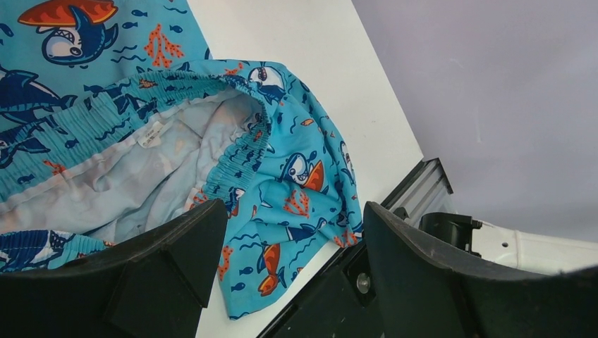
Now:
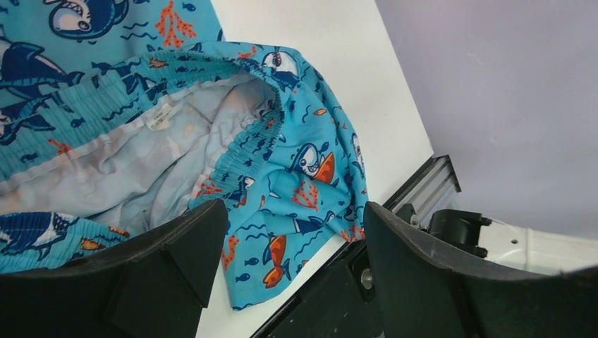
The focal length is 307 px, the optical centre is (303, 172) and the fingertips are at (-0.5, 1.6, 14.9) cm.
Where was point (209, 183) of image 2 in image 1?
[201, 196]
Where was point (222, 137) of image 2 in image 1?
[212, 151]
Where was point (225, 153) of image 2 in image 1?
[215, 166]
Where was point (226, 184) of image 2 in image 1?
[218, 196]
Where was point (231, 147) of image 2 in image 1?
[221, 160]
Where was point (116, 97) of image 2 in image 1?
[108, 117]
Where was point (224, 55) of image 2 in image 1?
[211, 73]
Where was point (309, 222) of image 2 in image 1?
[302, 229]
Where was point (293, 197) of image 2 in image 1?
[285, 206]
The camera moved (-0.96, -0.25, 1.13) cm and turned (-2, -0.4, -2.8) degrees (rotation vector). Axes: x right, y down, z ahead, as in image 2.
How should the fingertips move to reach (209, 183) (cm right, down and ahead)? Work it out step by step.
Same point in image 1: (201, 196)
Lens distortion: small
Without the rotation = (201, 196) rotated by (2, 0.4, 2.8) degrees = (203, 180)
Shift in x = 203 - 209 = -6 px, too small to triangulate
Estimated depth ≈ 30.1 cm
Right of the camera = (x - centre x) · depth / focal length = (209 - 303) · 30.1 / 307 = -9.2 cm
Down from the camera = (y - centre y) · depth / focal length = (183 - 172) · 30.1 / 307 = 1.1 cm
Offset = (right, down, depth) - fingertips = (-9.2, 1.1, 30.1) - (-0.5, 1.6, 14.9) = (-8.7, -0.5, 15.2) cm
Between the fingers? no
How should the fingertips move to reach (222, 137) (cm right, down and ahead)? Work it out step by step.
Same point in image 1: (212, 151)
Lens distortion: small
Without the rotation = (212, 151) rotated by (2, 0.4, 2.8) degrees = (215, 136)
Shift in x = 215 - 222 = -7 px, too small to triangulate
Estimated depth ≈ 31.8 cm
Right of the camera = (x - centre x) · depth / focal length = (222 - 303) · 31.8 / 307 = -8.4 cm
Down from the camera = (y - centre y) · depth / focal length = (137 - 172) · 31.8 / 307 = -3.6 cm
Offset = (right, down, depth) - fingertips = (-8.4, -3.6, 31.8) - (-0.5, 1.6, 14.9) = (-7.9, -5.2, 16.9) cm
Between the fingers? no
